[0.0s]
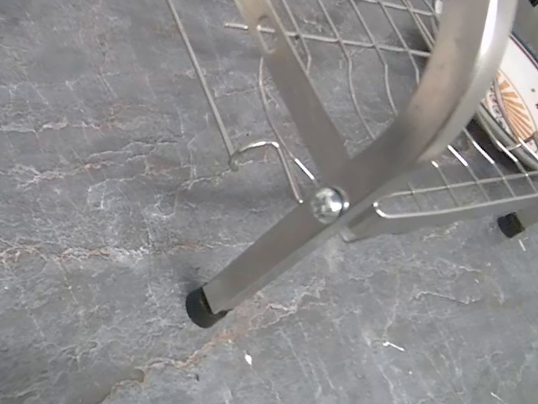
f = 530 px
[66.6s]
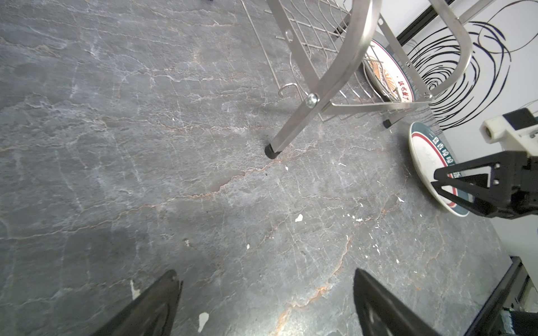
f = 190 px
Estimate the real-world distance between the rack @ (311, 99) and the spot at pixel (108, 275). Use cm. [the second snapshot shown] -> 17.3
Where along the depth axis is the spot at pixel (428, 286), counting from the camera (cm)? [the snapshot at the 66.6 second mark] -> 26.8
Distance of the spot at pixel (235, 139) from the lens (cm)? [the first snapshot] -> 30.0
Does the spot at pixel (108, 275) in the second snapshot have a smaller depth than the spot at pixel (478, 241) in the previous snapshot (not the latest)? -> Yes
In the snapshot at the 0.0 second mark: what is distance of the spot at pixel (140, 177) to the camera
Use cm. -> 24.0
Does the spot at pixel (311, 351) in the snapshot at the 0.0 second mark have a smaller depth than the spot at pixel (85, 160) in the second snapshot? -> No
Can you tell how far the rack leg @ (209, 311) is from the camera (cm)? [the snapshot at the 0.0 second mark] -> 21.7
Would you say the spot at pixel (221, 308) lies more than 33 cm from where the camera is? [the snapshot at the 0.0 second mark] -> No
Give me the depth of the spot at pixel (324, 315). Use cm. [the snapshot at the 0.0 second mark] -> 28.0
